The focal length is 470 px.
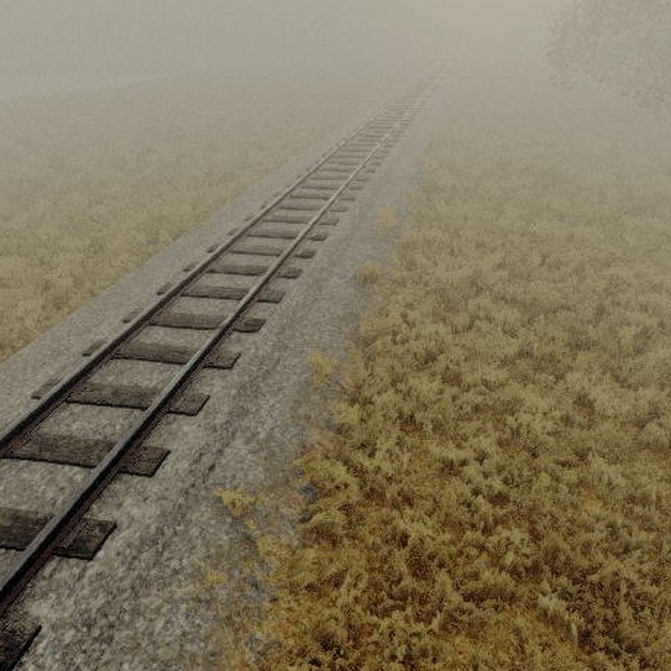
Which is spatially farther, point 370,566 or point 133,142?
point 133,142

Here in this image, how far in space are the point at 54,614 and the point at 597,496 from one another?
238 inches

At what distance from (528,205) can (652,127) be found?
1633 centimetres

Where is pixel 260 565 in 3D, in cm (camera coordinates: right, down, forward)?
(-77, 240, 475)

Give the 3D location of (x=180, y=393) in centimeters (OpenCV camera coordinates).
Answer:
(-215, 86, 683)

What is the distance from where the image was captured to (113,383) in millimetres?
7290

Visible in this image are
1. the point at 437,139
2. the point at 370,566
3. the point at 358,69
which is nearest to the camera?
the point at 370,566

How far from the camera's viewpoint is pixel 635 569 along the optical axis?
163 inches

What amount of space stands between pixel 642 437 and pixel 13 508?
771cm

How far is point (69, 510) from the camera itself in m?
5.02

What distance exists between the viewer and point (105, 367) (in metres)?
7.67

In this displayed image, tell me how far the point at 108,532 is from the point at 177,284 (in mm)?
5531

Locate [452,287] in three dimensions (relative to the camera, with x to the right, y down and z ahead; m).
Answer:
(2.50, -0.99, 9.83)

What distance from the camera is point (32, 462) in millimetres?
5992

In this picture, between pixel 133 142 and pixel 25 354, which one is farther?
pixel 133 142

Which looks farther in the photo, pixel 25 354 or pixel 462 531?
pixel 25 354

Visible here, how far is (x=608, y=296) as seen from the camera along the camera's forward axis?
967cm

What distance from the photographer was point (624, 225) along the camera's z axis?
1328 cm

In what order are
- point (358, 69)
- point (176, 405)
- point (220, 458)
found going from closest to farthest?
point (220, 458) < point (176, 405) < point (358, 69)

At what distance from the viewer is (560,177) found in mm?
17972

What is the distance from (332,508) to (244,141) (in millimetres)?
21758

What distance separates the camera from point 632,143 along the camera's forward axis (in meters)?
20.8

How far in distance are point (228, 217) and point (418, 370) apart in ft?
27.6
